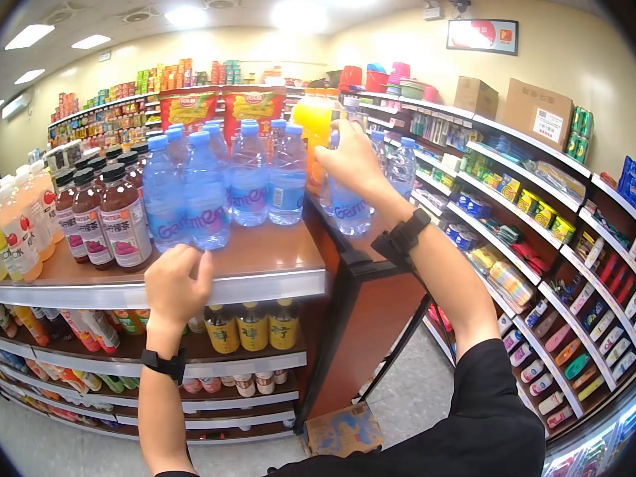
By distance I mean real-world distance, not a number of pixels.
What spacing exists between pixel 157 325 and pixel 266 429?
1204 millimetres

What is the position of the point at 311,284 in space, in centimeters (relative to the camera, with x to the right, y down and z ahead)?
(-1.0, 7.3, 39.0)

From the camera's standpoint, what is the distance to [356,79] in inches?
113.37

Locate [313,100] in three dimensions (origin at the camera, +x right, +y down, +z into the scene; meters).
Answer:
(-0.010, -0.390, 0.612)

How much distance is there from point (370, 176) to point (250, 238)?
0.942ft

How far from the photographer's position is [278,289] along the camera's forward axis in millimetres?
372

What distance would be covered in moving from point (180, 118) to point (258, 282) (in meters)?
0.573

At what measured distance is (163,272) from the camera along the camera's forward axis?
0.271 metres

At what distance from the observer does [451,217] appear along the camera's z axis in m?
1.780

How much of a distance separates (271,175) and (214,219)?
14.3 centimetres

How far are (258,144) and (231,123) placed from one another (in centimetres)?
30.1

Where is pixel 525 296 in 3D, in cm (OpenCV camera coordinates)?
(131.0, 35.3, 109.2)

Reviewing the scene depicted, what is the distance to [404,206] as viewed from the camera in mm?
291

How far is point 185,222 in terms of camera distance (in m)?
0.355

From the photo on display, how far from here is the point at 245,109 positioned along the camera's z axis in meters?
0.626

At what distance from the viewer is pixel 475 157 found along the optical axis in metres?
1.432

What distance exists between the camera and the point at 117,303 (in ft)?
0.928

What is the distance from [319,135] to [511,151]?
159.5cm
